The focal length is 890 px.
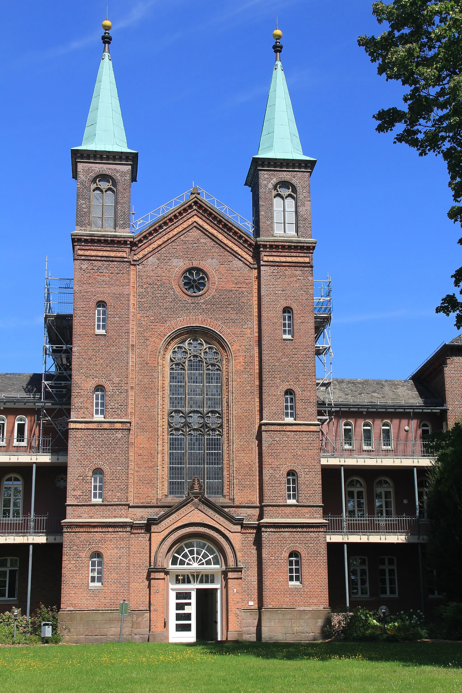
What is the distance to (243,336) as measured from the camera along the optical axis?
120ft

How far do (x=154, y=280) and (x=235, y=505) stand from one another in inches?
385

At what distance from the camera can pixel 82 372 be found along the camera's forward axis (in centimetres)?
3512

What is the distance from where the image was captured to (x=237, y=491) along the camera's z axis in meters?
34.9

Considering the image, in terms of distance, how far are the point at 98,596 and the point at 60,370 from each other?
12.3 metres

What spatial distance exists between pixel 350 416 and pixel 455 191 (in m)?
18.7

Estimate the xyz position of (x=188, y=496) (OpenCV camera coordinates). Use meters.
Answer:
(-1.61, 5.72, 33.88)

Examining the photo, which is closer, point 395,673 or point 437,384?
point 395,673

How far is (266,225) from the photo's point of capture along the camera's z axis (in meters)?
38.0

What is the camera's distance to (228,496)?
115 ft

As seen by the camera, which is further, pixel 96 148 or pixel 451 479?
pixel 96 148

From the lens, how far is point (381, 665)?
24094 mm

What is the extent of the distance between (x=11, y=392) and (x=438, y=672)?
79.2 feet

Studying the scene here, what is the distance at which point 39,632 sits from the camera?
33.1m

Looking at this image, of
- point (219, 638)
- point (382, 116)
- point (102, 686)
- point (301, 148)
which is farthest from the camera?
point (301, 148)

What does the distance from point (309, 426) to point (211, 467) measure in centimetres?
425

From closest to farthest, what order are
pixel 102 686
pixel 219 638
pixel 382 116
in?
pixel 102 686, pixel 382 116, pixel 219 638

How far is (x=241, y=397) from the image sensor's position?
36062mm

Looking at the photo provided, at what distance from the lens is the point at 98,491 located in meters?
34.1

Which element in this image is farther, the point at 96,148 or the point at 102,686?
the point at 96,148

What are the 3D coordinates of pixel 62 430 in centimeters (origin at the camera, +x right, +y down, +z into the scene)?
(-729, 365, 3844)

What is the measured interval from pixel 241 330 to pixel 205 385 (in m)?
2.71

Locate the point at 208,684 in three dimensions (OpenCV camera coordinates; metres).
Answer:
(-0.55, 8.29, 21.77)
